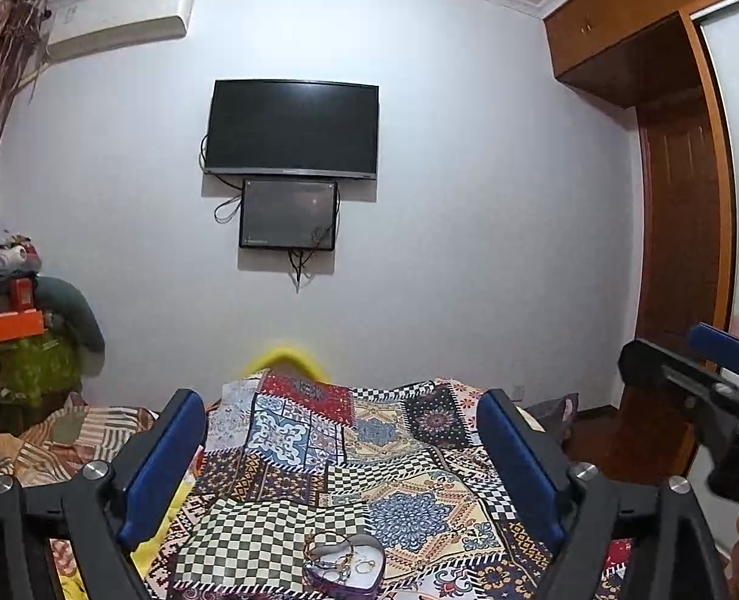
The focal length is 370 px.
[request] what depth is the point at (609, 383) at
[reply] Its depth is about 202.7 cm.
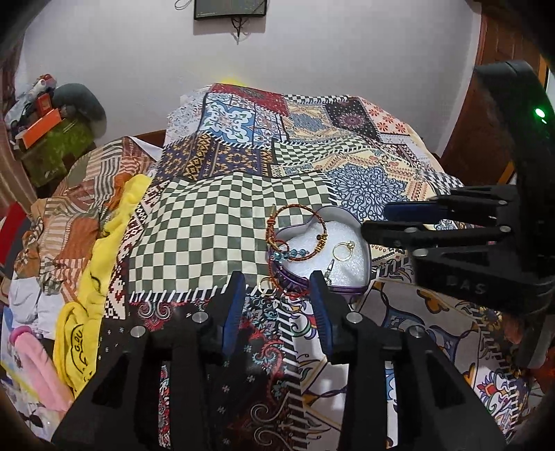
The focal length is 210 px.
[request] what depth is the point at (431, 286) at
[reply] Its depth is about 7.8 cm.
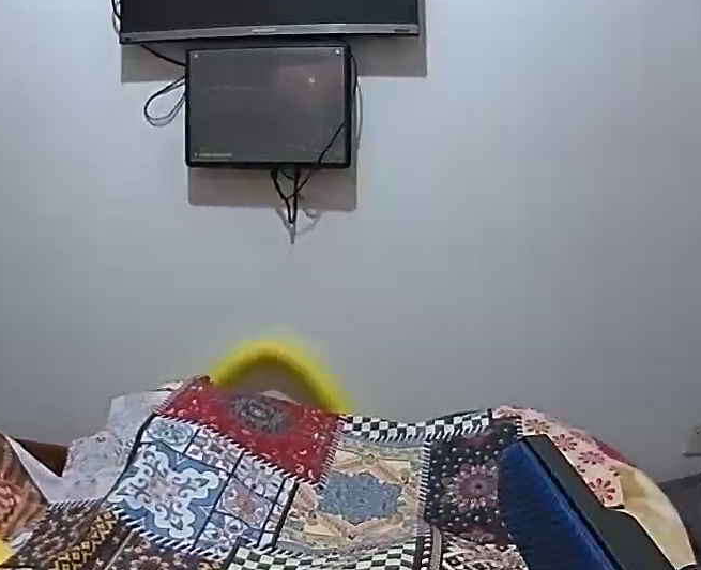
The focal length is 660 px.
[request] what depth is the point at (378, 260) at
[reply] Its depth is about 161.3 cm.
